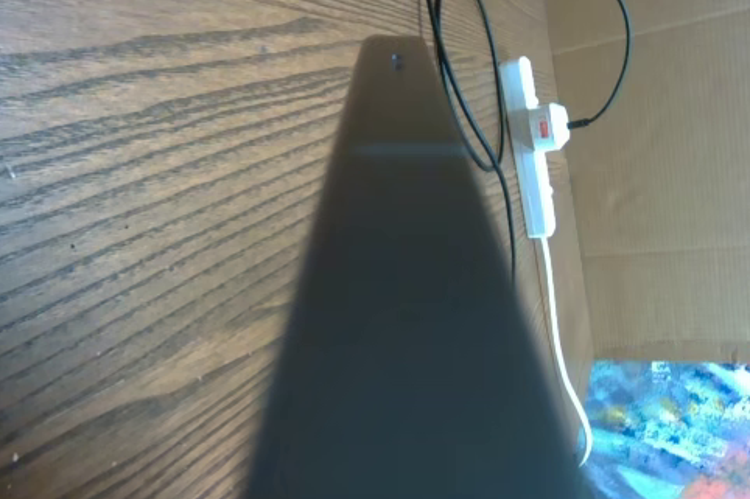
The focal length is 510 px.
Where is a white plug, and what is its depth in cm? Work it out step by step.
Location: (539, 123)
Opposite edges: (528, 60), (555, 221)
Span in the image = √((555 - 528)² + (221 - 60)²) = 163 px
Actual span ≈ 19.1 cm
Depth = focal length · actual span / span in the image = 510 · 19.1 / 163 = 59.8 cm
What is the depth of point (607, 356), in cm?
100.8
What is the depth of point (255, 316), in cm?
19.4
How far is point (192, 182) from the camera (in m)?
0.174
